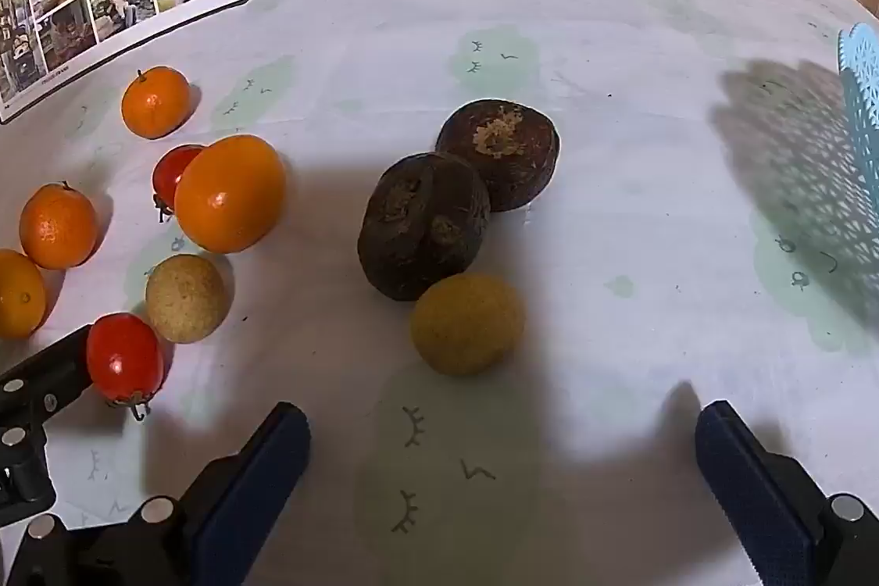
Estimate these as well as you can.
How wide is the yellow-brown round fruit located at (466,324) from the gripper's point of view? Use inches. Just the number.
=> 1.1
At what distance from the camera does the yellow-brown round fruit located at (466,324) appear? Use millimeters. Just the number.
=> 111
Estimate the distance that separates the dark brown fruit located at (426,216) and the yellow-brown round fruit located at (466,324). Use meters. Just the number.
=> 0.030
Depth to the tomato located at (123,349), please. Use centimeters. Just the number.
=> 10.3
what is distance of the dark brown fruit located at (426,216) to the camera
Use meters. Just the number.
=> 0.120
